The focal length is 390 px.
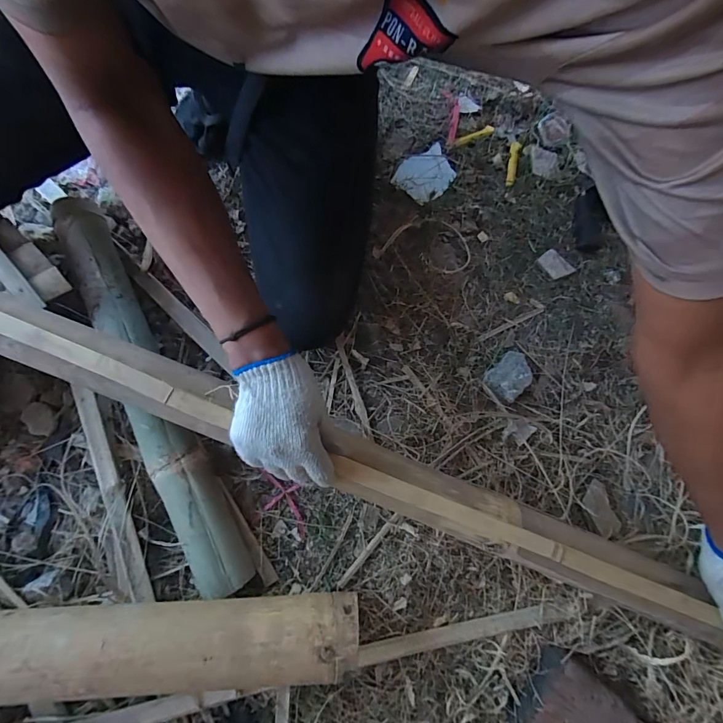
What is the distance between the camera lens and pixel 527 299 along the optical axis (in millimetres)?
642

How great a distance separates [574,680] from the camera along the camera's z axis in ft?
1.57

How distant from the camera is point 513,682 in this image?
0.51m

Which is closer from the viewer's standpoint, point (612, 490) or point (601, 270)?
point (612, 490)

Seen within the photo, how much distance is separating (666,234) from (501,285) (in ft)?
1.33

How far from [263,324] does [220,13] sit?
0.739 ft

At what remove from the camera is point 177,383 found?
445 millimetres

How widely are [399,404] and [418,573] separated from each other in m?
0.24

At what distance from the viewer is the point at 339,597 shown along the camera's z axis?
44.4 centimetres

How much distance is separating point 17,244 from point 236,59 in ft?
1.41

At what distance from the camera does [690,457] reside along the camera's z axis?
1.196 feet

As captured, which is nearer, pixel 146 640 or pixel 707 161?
pixel 707 161

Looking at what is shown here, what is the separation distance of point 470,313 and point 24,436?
0.70 m

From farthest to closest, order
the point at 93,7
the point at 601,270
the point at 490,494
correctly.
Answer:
the point at 601,270 > the point at 490,494 > the point at 93,7

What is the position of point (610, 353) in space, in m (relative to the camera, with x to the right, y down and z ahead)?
(0.393, -0.013, 0.619)

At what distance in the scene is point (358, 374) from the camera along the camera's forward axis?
24.26 inches

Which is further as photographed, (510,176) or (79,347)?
(510,176)

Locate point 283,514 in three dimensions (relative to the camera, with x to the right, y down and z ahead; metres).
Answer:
(-0.113, 0.222, 0.569)

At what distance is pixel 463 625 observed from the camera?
53.1 cm

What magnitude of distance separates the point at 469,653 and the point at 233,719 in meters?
0.31

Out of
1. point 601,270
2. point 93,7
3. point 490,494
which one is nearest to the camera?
point 93,7

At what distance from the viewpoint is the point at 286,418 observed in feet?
1.21

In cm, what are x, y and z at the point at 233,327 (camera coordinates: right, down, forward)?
(-11.9, -3.2, 36.7)
